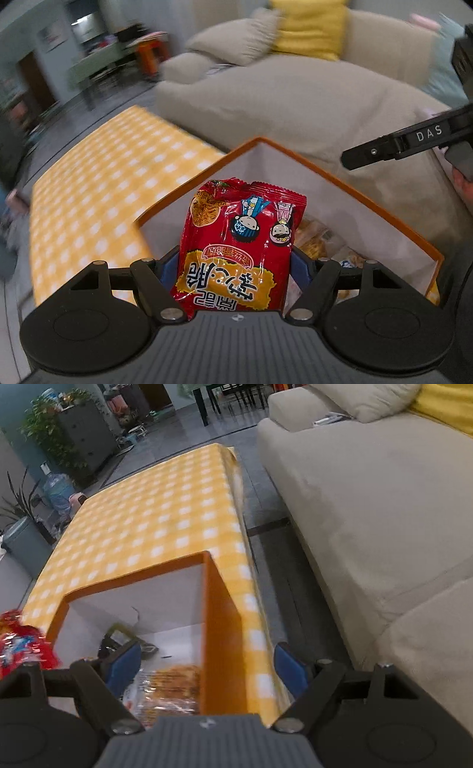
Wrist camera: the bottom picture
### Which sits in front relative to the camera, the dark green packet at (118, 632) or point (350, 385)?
The dark green packet at (118, 632)

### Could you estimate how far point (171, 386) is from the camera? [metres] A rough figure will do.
4.01 metres

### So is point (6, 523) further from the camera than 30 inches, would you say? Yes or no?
Yes

